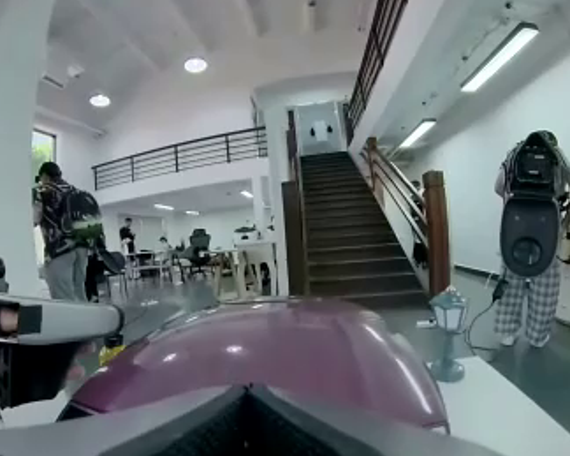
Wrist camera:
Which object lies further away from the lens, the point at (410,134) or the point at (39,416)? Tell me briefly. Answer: The point at (410,134) is farther.
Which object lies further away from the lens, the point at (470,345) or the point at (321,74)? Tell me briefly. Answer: The point at (321,74) is farther.
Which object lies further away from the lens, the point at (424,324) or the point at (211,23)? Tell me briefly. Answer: The point at (211,23) is farther.
